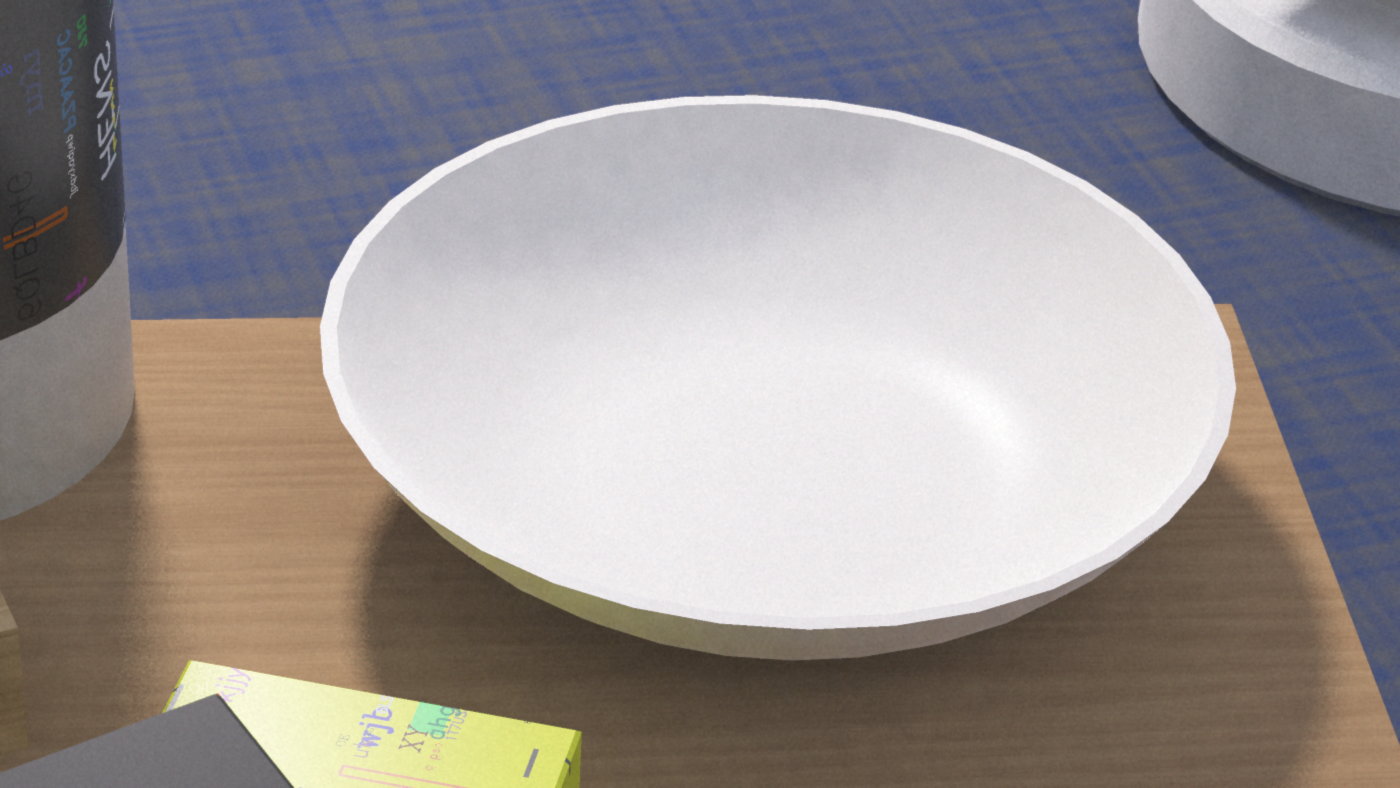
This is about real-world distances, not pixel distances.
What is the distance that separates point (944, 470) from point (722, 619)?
103 millimetres

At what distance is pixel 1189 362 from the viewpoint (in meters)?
0.653

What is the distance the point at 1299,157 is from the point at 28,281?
284 millimetres

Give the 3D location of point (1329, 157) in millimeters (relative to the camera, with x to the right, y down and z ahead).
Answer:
(135, -51, 751)

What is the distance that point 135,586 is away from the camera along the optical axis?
63.5 cm

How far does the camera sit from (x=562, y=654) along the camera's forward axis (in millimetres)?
625

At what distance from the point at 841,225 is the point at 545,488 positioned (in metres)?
0.093

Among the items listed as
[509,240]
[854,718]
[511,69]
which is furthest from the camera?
[511,69]

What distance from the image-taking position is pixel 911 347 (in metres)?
0.696

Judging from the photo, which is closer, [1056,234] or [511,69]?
[1056,234]

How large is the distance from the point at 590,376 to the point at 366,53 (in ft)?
0.452

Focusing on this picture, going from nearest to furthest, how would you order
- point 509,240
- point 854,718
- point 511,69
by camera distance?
point 854,718
point 509,240
point 511,69

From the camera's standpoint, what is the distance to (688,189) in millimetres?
708

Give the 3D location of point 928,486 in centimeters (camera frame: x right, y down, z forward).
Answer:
(4.3, 1.8, 66.4)

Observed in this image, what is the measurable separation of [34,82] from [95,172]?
31 mm

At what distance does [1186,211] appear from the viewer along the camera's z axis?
29.68 inches

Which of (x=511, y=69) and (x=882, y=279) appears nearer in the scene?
(x=882, y=279)

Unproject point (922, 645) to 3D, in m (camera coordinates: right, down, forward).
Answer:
(0.038, 0.043, 0.597)

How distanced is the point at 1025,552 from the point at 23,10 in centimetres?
20.4

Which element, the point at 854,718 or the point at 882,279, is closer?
the point at 854,718

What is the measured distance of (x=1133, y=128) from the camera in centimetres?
78.0

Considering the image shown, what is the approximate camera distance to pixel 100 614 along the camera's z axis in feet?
2.060

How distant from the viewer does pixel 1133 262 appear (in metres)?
0.677
